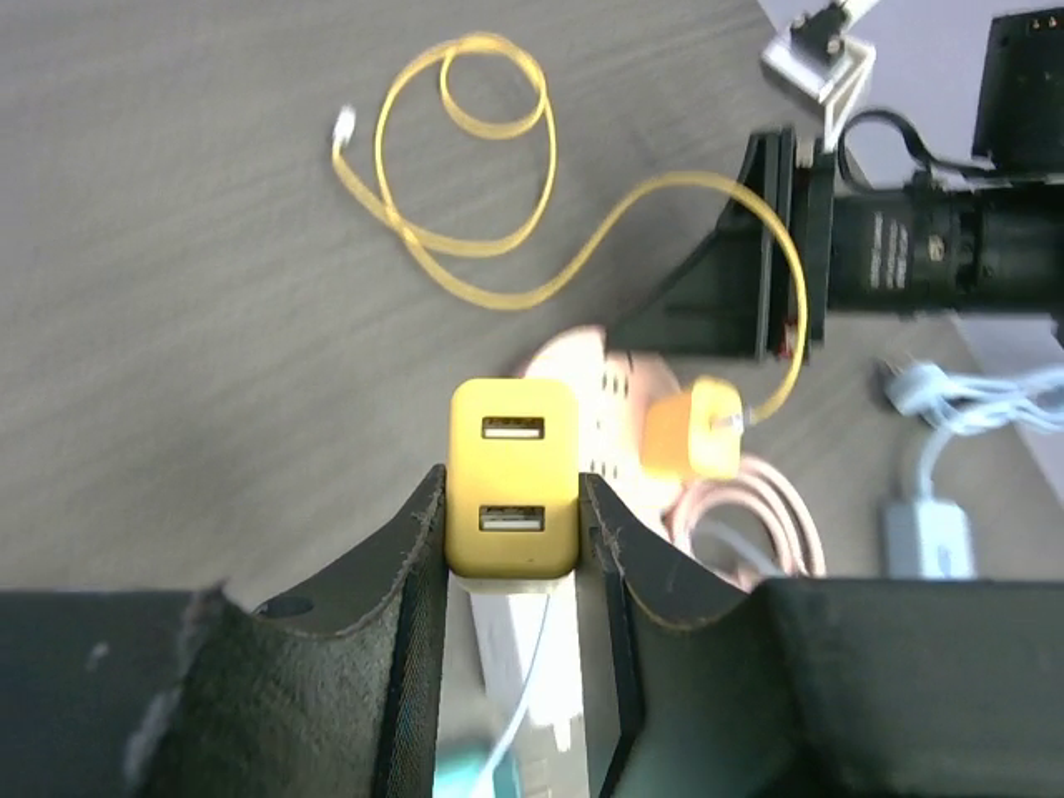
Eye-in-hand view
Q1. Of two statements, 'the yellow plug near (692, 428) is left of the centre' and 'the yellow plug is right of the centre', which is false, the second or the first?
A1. the first

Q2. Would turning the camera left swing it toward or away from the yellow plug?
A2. away from

